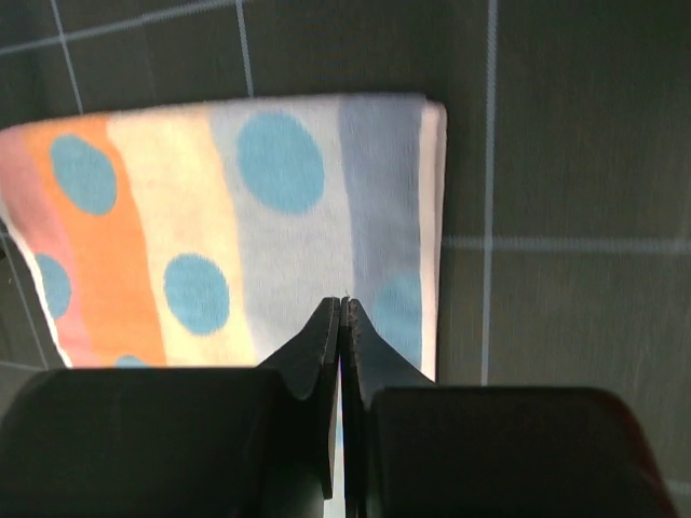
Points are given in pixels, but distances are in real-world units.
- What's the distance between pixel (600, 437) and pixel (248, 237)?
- 19.3 centimeters.
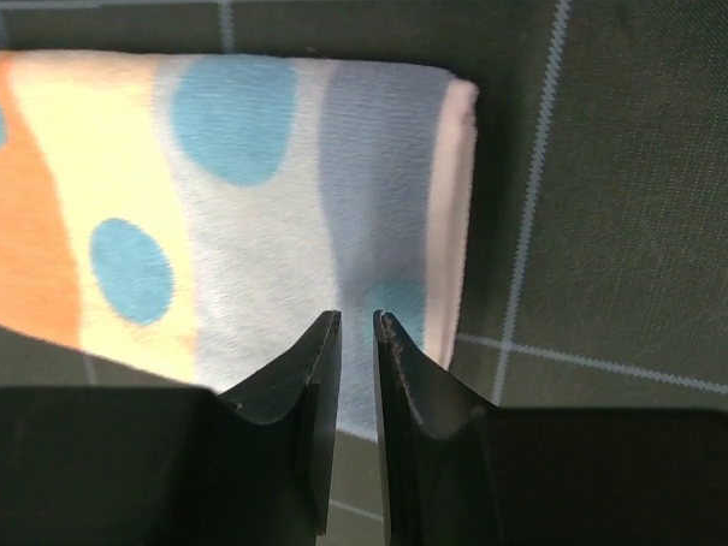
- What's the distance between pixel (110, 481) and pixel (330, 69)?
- 12.9 centimeters.
